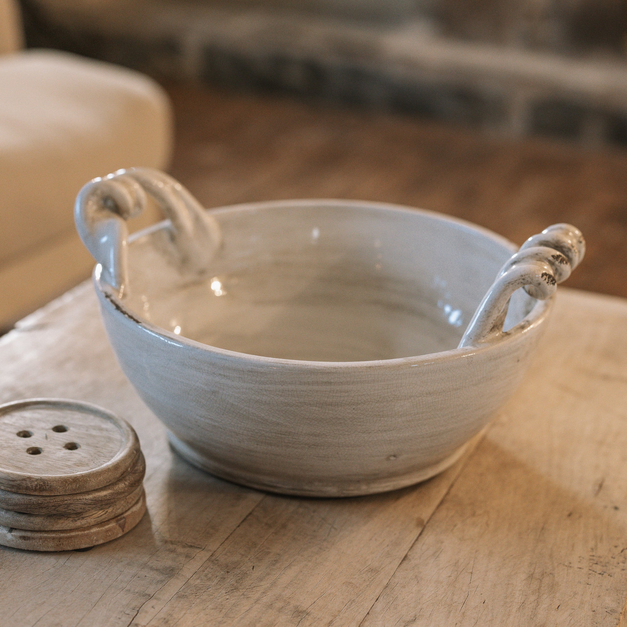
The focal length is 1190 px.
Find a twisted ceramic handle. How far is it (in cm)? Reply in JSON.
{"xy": [130, 202], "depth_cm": 82.0}
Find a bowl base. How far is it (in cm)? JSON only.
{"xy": [312, 487], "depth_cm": 76.9}
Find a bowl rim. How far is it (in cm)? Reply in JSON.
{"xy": [249, 358], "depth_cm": 69.4}
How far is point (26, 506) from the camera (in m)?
0.708
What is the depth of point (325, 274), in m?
0.957
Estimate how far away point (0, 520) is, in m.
0.717
